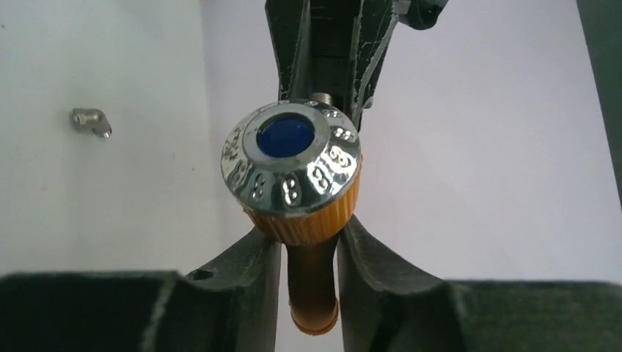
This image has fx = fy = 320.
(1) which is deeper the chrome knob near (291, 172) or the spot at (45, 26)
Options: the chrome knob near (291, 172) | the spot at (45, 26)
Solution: the spot at (45, 26)
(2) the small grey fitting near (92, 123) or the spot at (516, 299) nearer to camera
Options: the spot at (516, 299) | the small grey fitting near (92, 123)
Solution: the spot at (516, 299)
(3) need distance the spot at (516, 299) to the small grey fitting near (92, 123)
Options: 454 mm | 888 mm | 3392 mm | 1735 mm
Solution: 454 mm
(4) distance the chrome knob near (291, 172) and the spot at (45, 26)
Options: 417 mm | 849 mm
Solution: 417 mm
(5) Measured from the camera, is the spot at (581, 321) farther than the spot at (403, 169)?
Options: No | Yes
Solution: No
